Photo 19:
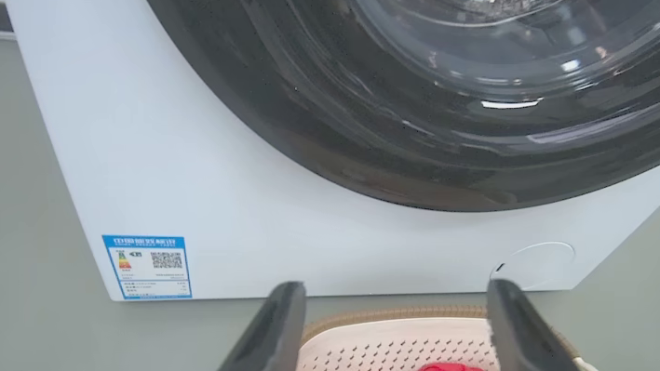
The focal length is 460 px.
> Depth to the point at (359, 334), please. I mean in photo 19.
378 mm
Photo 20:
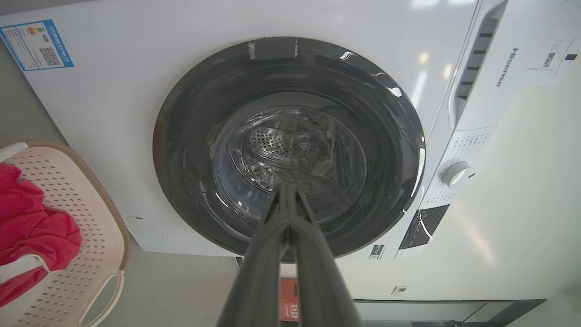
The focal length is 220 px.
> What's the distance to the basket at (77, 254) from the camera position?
350 mm
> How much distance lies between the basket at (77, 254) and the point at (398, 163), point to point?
548 mm
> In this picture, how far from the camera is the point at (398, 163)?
358 mm
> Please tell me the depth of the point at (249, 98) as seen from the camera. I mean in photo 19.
275 mm
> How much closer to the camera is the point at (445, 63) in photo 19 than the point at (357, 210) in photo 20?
138 mm
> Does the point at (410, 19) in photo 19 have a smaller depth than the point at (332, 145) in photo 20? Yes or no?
yes
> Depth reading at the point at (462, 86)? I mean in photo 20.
303 mm
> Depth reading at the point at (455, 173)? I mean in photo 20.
371 mm
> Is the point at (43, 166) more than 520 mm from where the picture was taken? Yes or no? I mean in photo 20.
no
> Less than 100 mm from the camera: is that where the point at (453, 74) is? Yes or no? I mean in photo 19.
no
